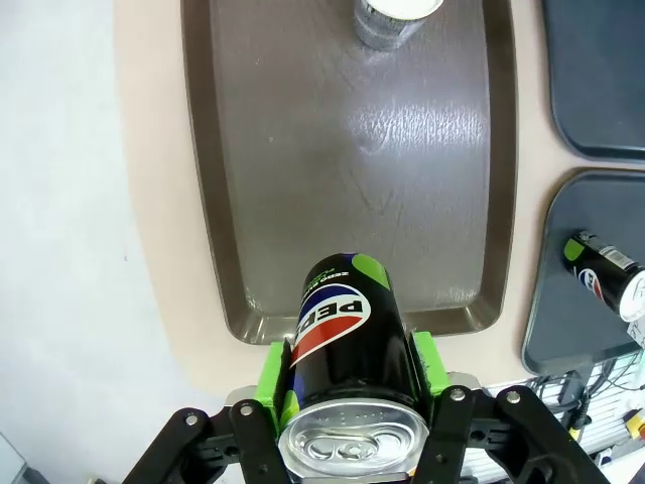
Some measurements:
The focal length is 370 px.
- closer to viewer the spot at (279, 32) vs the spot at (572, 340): The spot at (279, 32).
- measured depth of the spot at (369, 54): 28.5 cm.
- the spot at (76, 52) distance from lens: 28.7 cm.
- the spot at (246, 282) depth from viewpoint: 37.4 cm.
